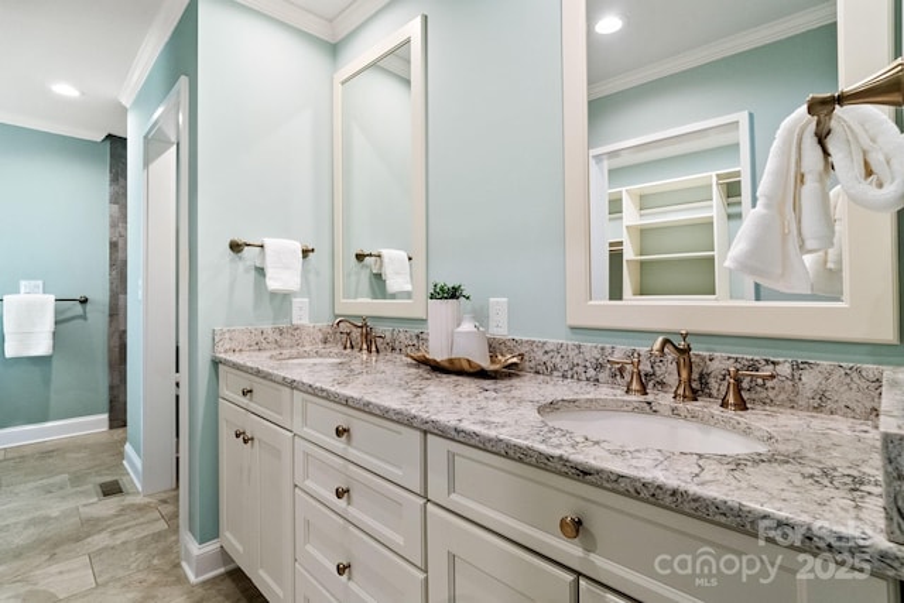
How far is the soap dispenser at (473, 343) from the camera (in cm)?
131.9
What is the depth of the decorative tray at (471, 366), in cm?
131.0
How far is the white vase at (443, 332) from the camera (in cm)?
144.1
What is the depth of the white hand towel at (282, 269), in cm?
193.0
